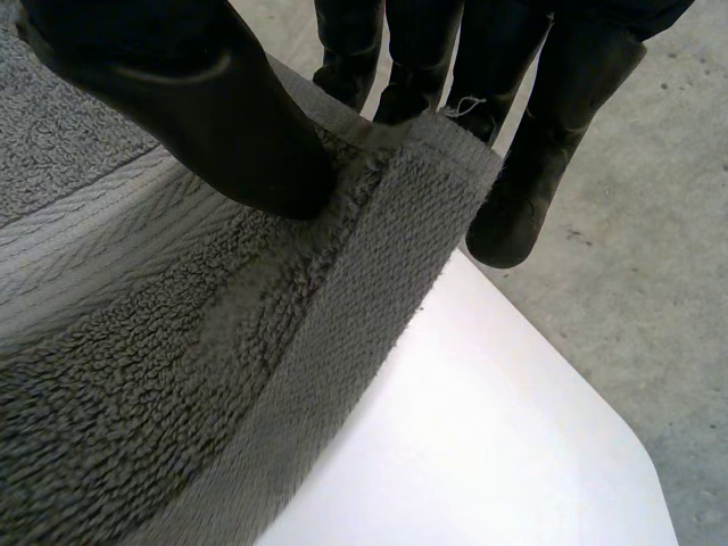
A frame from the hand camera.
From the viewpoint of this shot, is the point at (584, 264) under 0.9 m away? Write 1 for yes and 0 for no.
1
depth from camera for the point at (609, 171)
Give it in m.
0.470 m
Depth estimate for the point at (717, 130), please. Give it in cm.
42.6 cm
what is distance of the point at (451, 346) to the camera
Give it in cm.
34.6 cm
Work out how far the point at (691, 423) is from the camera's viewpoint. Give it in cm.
49.4 cm
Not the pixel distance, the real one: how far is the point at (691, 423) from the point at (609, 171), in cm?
29.6 cm
